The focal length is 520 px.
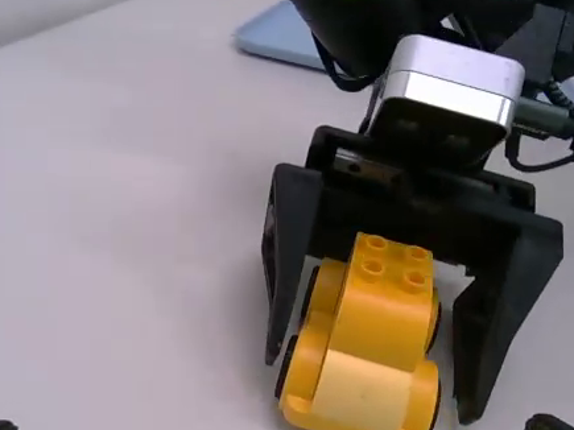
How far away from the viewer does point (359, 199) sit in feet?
0.761

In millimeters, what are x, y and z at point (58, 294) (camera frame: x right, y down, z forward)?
(-108, 38, 236)

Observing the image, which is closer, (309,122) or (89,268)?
(89,268)

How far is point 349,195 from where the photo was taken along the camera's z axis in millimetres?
233

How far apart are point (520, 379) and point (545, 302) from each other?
7.0 centimetres

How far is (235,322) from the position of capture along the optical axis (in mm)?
240

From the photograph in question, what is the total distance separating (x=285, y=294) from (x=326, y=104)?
316 millimetres

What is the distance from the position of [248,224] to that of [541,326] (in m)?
0.171

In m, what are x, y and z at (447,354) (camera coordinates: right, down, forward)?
(0.078, 0.067, 0.246)

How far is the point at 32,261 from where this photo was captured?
25.2cm

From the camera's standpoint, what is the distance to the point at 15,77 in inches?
16.86

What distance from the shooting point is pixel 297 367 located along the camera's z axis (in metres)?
0.187

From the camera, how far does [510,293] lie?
8.11 inches

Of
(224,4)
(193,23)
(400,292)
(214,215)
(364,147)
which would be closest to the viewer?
(400,292)

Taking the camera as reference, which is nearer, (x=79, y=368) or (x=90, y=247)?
(x=79, y=368)

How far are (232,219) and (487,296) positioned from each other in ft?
0.495

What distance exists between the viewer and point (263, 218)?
31.6cm

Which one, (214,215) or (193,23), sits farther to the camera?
(193,23)

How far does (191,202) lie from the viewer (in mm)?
318

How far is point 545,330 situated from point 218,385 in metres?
0.178

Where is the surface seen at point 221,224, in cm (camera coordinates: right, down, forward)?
(-3.9, 0.6, 30.3)

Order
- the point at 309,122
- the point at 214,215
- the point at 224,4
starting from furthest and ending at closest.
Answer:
the point at 224,4
the point at 309,122
the point at 214,215

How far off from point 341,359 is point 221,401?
0.181ft
